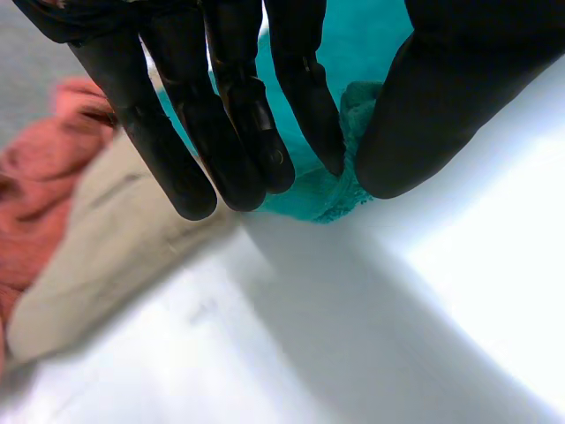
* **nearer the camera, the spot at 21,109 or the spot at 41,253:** spot at 41,253
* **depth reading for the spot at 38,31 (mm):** 559
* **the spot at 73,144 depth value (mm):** 355
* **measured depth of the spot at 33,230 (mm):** 331
